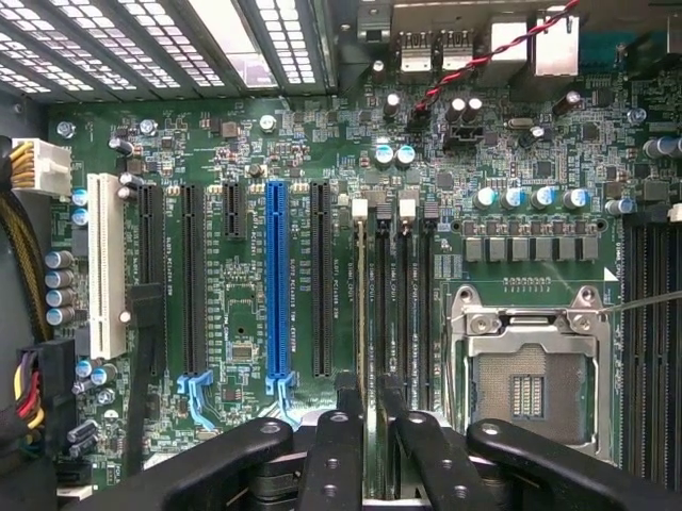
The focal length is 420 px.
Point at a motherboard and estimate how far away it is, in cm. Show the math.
Position in the image: (323, 238)
Edges: (72, 290), (622, 264)
Size in pixels = sqrt((622 - 72)^2 + (290 - 264)^2) = 551 px
Actual size: about 26.6 cm
Distance = focal length * actual size / size in pixels = 420 * 26.6 / 551 = 20.3 cm
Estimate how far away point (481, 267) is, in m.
0.20
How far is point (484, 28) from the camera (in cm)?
17.4
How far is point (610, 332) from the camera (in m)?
0.19
